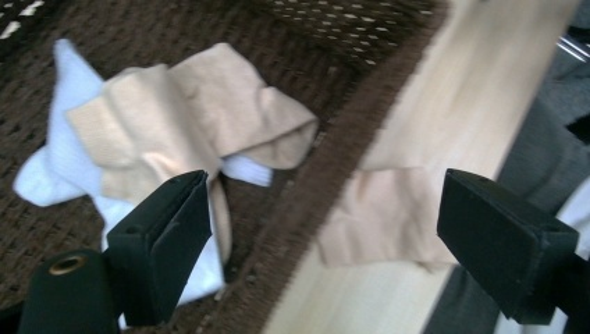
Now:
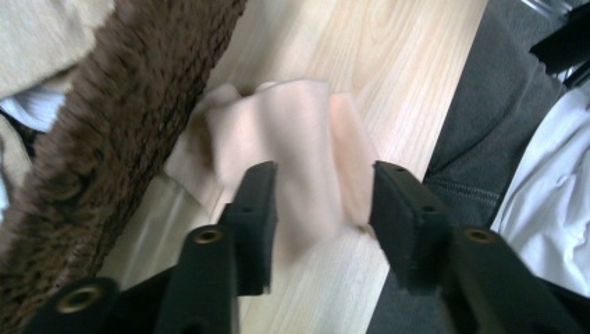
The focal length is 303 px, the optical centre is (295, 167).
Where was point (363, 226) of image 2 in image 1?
[425, 262]
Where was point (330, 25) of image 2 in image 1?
[408, 116]
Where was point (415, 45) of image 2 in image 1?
[470, 132]
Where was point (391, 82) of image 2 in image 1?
[450, 159]
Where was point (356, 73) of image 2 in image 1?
[425, 150]
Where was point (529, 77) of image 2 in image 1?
[565, 154]
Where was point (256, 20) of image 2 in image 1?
hidden
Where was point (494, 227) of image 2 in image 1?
hidden
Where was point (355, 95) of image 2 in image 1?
[422, 166]
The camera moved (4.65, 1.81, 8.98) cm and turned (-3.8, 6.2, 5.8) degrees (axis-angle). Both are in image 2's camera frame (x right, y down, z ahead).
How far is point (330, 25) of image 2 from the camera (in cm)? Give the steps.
Match in image 1: (408, 116)
Lens distortion: small
With the camera's turn undone = (408, 116) rotated by (3.8, -6.2, -5.8) degrees = (367, 88)
Shift in y = 88 - 25 = 63 px
Pixels from centre = 88 - 167 = -79 px
Depth = (focal length × move down - pixels from centre × move ahead) / shift = (303 × 1.81 - (-79) × 8.98) / 63 = (548.43 - (-709.42)) / 63 = 1257.85 / 63 = 20.0 cm
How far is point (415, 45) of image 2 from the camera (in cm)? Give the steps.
Match in image 1: (470, 132)
Lens distortion: small
With the camera's turn undone = (470, 132) rotated by (3.8, -6.2, -5.8) degrees = (425, 99)
Shift in y = 99 - 45 = 54 px
Pixels from centre = 99 - 167 = -68 px
Depth = (focal length × move down - pixels from centre × move ahead) / shift = (303 × 1.81 - (-68) × 8.98) / 54 = (548.43 - (-610.64)) / 54 = 1159.07 / 54 = 21.5 cm
